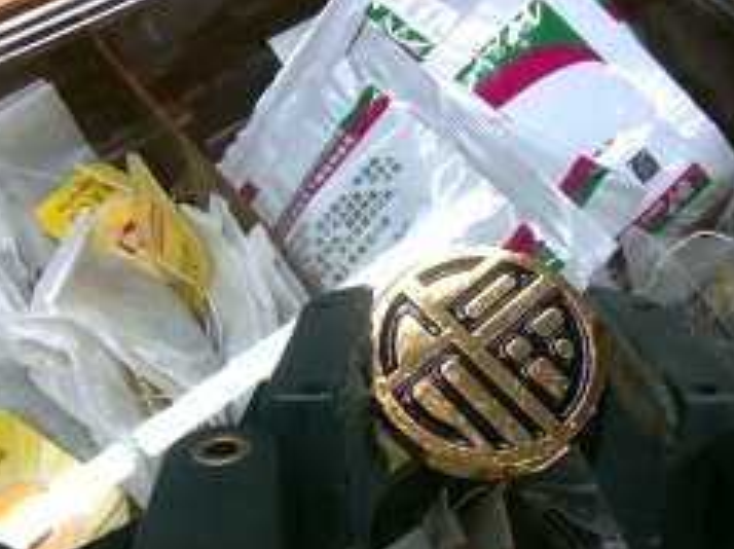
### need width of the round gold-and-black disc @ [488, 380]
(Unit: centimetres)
3.2 centimetres

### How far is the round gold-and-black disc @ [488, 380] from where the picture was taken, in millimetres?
94 millimetres

